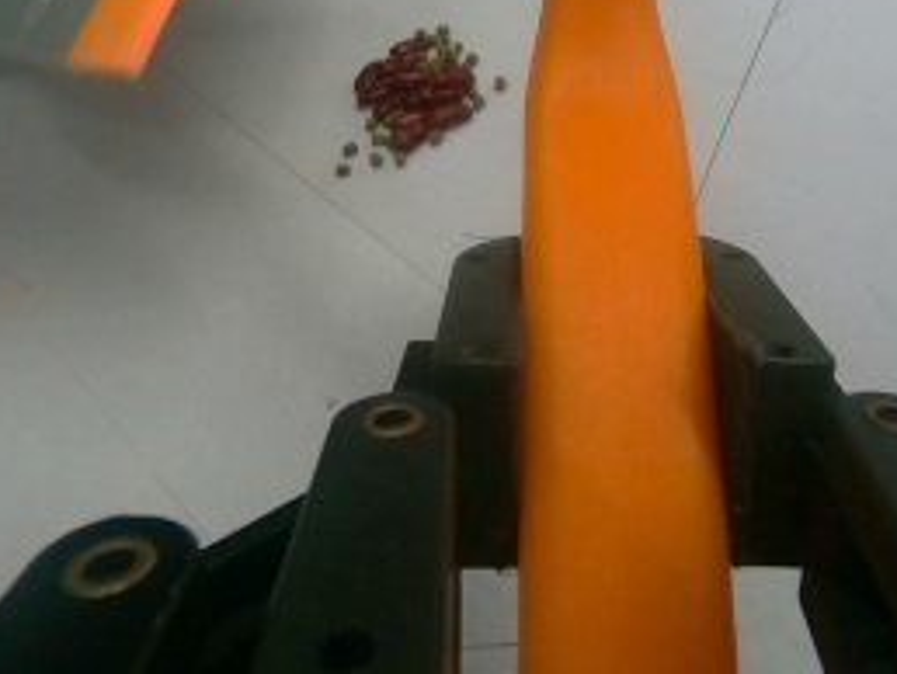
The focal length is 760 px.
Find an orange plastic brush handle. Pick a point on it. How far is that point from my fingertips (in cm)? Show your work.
Where the fingertips would meet: at (590, 300), depth ≈ 11.2 cm
Orange plastic brush handle: at (627, 564), depth ≈ 7.3 cm
Forward = object depth − fingertip depth = 7.3 − 11.2 = -3.9 cm
Right of the fingertips ≈ 0.1 cm
Down from the fingertips ≈ 2.3 cm
Total distance = √(forward² + right² + down²) = √((-3.9)² + 0.1² + 2.3²) = 4.5 cm
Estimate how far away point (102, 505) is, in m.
0.195
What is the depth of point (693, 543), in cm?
7.4
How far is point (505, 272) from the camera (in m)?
0.098
